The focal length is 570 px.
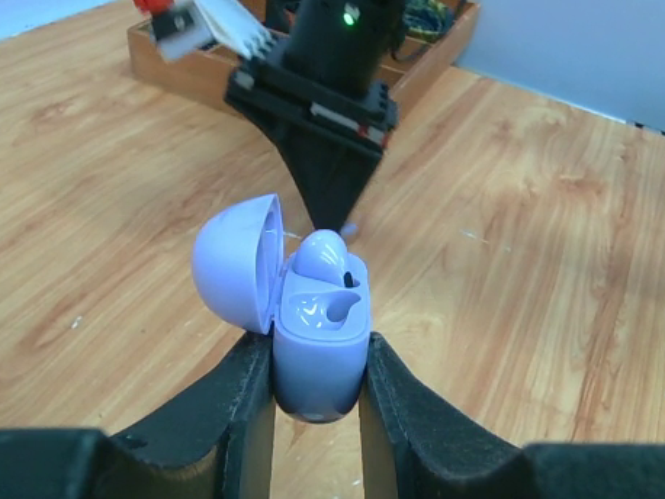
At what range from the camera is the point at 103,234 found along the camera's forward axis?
0.398m

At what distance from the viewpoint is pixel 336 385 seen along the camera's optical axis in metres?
0.112

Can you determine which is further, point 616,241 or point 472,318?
point 616,241

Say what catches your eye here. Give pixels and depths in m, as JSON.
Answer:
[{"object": "vacant socket", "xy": [327, 308], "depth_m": 0.124}, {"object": "lavender charging case", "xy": [320, 359], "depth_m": 0.110}]

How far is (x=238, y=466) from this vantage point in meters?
0.077

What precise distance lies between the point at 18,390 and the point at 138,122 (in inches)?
11.21

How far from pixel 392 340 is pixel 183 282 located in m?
0.142

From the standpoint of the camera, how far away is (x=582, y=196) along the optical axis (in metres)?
0.507

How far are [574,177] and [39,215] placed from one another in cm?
45.4

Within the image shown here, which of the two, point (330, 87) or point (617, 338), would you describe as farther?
point (617, 338)

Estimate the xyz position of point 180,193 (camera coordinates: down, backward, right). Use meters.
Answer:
(-0.044, -0.443, -0.119)

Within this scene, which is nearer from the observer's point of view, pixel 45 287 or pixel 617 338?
pixel 45 287

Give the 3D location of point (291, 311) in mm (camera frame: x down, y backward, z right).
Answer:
(13, -118, -9)

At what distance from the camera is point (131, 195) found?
43.4 cm

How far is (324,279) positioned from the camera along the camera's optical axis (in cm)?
13.2

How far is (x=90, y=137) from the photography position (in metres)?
0.485

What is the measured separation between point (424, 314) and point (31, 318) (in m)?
0.247

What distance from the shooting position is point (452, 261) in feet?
1.381
